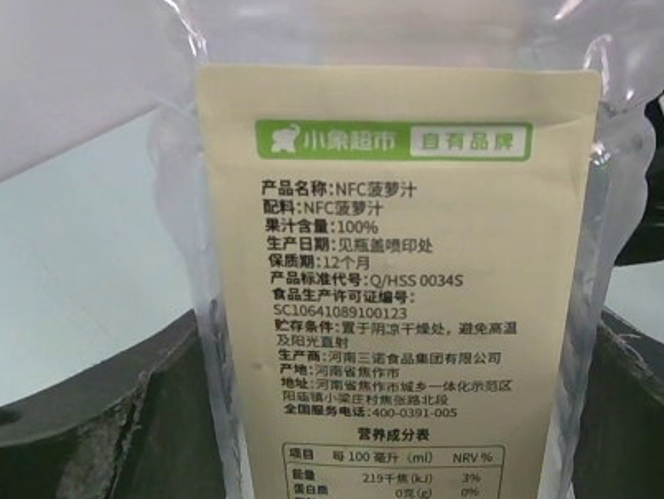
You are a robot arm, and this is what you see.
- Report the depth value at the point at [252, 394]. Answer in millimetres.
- Seen from the camera, the point at [252, 394] lies at a depth of 110 mm.
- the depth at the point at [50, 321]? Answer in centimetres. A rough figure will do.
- The distance from the camera to the point at [50, 321] is 62 cm.
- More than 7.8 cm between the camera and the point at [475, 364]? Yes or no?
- yes
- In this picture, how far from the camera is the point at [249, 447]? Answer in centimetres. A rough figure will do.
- The point at [249, 447] has a depth from the camera of 12 cm.
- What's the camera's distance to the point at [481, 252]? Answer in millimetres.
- The point at [481, 252] sits 93 mm from the camera.
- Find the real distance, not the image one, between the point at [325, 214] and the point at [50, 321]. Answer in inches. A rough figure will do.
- The estimated distance from the point at [50, 321] to the point at [325, 214] is 23 in.
